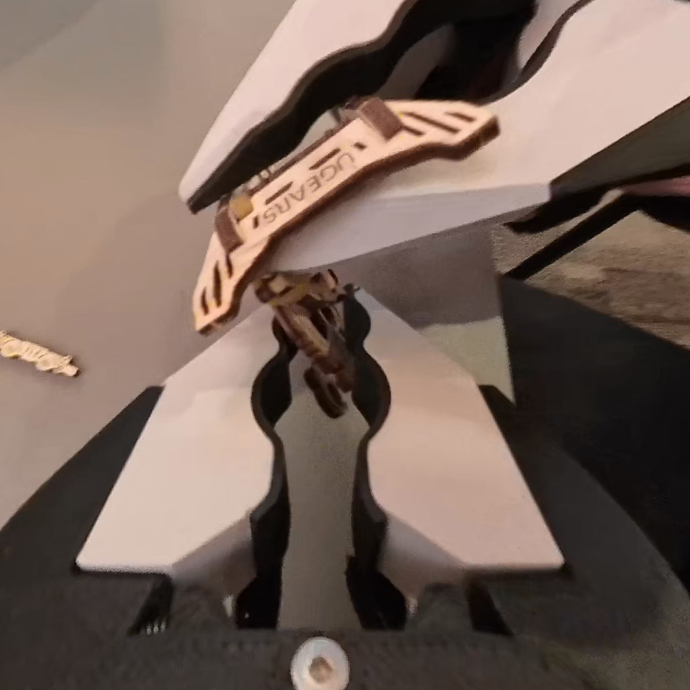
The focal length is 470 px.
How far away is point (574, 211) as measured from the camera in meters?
0.116

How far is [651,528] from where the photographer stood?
0.210m

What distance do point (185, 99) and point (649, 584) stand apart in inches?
8.92

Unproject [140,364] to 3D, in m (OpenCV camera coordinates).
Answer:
(-0.076, 0.007, 0.170)

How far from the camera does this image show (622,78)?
0.090 metres

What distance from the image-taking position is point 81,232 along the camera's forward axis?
0.176 meters

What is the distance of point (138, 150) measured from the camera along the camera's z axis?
191 mm

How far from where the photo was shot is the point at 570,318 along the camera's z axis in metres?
0.264

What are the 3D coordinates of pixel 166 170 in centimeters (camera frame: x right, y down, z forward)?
(-7.5, -7.3, 19.3)

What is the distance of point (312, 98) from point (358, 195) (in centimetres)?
2.5

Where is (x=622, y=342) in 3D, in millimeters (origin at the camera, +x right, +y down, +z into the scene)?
(146, -2, 257)

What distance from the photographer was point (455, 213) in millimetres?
91

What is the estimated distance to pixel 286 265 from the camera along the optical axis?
94mm

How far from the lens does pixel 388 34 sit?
89mm
